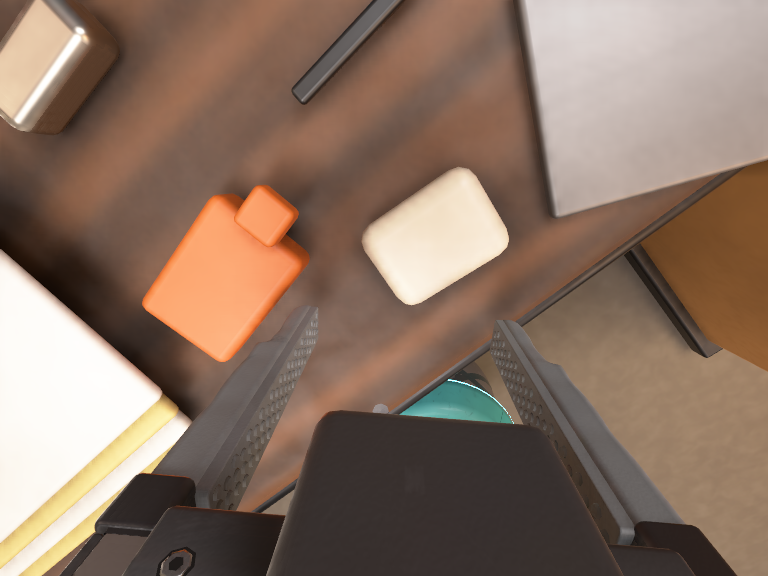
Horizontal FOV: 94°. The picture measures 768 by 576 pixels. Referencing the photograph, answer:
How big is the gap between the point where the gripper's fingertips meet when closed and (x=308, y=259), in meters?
0.057

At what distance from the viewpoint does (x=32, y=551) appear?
0.229m

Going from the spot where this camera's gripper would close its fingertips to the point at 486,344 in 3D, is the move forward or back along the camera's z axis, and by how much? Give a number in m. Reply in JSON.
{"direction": "forward", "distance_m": 0.076}

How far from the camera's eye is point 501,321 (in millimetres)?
161

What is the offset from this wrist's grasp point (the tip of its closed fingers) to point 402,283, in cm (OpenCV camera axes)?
(-0.1, -2.1, -0.3)

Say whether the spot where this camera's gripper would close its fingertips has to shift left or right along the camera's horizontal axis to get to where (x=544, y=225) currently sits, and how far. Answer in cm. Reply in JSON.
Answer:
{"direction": "right", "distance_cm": 6.7}

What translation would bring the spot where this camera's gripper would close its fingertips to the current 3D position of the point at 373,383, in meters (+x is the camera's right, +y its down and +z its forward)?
(-0.016, 0.034, 0.032)

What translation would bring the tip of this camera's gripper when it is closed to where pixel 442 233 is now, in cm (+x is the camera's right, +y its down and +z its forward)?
(1.6, -4.3, -1.1)

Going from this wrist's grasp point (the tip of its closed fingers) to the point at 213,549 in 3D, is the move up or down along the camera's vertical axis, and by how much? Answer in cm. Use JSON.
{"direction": "down", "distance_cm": 1.8}

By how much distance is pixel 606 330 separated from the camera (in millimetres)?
1047

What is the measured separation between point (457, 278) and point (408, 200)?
0.138 feet

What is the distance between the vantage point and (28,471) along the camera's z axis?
188 mm

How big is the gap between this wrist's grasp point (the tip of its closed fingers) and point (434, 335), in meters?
0.028

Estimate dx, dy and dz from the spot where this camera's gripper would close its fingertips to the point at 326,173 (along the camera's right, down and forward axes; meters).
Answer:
(-0.037, -0.073, 0.001)

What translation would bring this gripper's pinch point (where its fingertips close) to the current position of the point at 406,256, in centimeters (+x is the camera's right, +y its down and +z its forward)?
(0.0, -3.3, -0.7)

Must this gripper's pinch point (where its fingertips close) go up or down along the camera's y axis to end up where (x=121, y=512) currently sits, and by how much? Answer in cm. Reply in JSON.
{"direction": "down", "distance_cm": 2.1}

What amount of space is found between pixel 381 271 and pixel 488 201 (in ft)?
0.185

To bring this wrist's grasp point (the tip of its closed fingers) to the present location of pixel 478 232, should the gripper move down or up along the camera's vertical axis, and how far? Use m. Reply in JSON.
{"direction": "up", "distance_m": 0.043}

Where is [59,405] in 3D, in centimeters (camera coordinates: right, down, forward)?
(-15.8, 5.7, 17.4)

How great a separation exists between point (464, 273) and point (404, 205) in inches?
1.62
